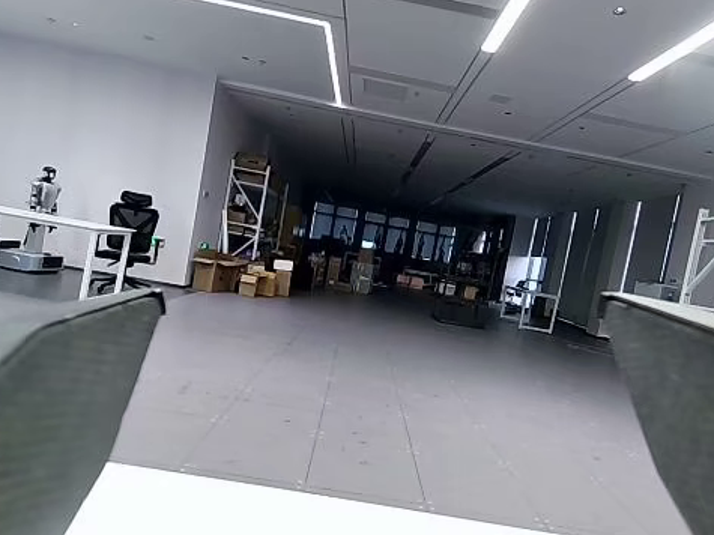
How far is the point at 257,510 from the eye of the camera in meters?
0.403

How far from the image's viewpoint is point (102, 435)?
0.076 m

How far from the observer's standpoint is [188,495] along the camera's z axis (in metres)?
0.410

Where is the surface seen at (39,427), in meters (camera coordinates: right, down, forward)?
(-0.041, 0.021, 0.062)

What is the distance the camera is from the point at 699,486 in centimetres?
6.3

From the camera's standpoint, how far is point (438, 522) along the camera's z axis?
1.367ft

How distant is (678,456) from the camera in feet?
0.223

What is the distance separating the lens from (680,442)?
68 mm

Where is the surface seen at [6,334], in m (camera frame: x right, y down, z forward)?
(-0.044, 0.008, 0.060)

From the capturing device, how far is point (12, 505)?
0.188 ft

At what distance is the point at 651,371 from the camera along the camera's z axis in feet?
0.248

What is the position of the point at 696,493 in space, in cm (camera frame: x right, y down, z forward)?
(5.0, 3.4, 6.4)
